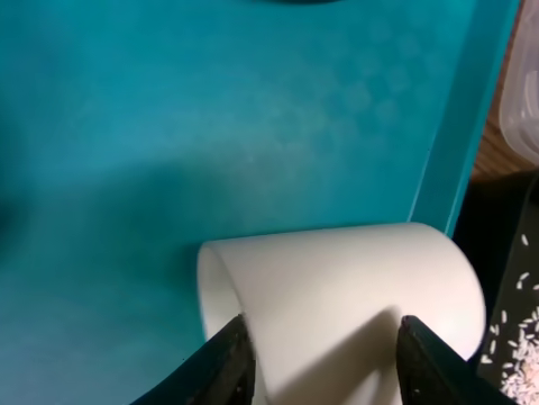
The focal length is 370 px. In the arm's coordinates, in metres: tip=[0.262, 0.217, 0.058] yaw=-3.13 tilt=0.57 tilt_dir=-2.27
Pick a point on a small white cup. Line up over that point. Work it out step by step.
Small white cup: pixel (340, 280)
Going straight down, the gripper lands at: (324, 335)
Error right in the picture ≈ 0.006 m
Error up in the picture ≈ 0.013 m
Picture right, in the arm's axes = (cos(yaw), sin(yaw)) = (cos(-3.13), sin(-3.13)) = (-1.000, -0.012)
Picture up, in the arm's axes = (-sin(yaw), cos(yaw)) = (0.012, -1.000)
Move = error right × picture right + error up × picture up = 0.006 × (-1.000, -0.012) + 0.013 × (0.012, -1.000) = (-0.006, -0.013) m
Goal = tip + move = (0.262, 0.217) + (-0.006, -0.013) = (0.256, 0.204) m
Distance to move = √((-0.006)² + (-0.013)²) = 0.014 m
Lined up to begin with (within 0.02 m)? 0.014 < 0.02, so yes
